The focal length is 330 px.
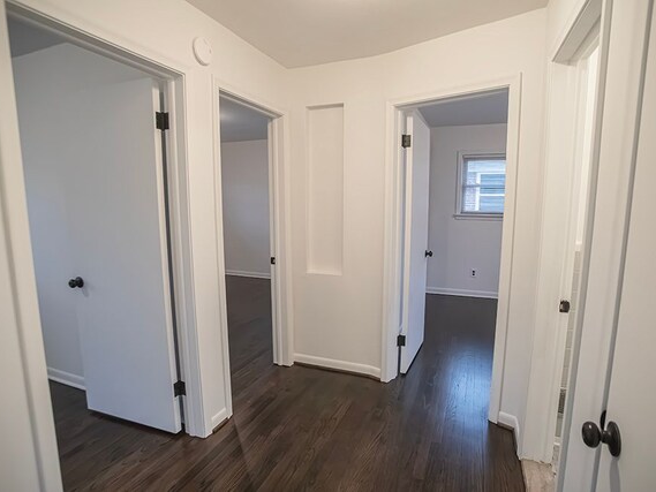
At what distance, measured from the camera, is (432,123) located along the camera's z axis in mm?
4663

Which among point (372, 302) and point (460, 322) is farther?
point (460, 322)

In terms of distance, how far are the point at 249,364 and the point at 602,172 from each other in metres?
2.85

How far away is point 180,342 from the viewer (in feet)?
6.50

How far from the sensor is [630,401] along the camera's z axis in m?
0.65

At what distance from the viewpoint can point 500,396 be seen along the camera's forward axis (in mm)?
2048

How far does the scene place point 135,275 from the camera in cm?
195

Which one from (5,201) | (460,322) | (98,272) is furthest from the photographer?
(460,322)

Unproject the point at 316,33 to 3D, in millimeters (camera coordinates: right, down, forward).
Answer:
(-68, -1342, 2107)

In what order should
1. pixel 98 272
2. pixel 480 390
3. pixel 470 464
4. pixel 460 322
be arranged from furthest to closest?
1. pixel 460 322
2. pixel 480 390
3. pixel 98 272
4. pixel 470 464

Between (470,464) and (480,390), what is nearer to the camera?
(470,464)

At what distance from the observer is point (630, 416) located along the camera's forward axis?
2.11 feet

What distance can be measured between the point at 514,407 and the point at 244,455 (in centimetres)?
162

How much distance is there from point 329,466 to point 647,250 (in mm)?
1762

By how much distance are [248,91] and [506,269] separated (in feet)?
6.59

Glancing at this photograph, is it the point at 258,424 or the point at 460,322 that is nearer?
the point at 258,424

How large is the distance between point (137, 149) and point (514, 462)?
2650 millimetres

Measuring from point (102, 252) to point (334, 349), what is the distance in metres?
1.80

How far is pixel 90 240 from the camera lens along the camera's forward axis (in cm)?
206

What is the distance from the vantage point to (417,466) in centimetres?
176

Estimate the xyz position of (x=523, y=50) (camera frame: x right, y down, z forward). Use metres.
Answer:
(1.10, -1.09, 1.81)

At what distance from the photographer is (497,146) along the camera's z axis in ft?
15.0

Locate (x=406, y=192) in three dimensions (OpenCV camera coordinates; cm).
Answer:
(62, -41, 256)
